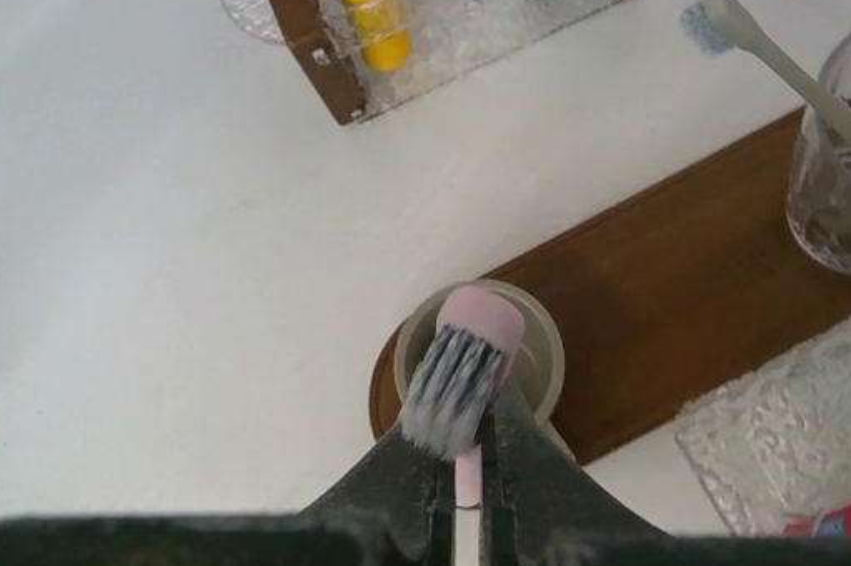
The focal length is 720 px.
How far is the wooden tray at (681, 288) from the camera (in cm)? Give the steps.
Actual size ~ 9.6 cm
Edge pixels: (679, 173), (776, 356)
Size in the image = sqrt((776 - 679)**2 + (356 - 173)**2) = 207 px
Depth = focal length * actual size / size in the image = 720 * 9.6 / 207 = 33.4 cm
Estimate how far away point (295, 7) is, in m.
0.35
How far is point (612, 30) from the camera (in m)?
0.40
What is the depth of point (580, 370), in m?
0.32
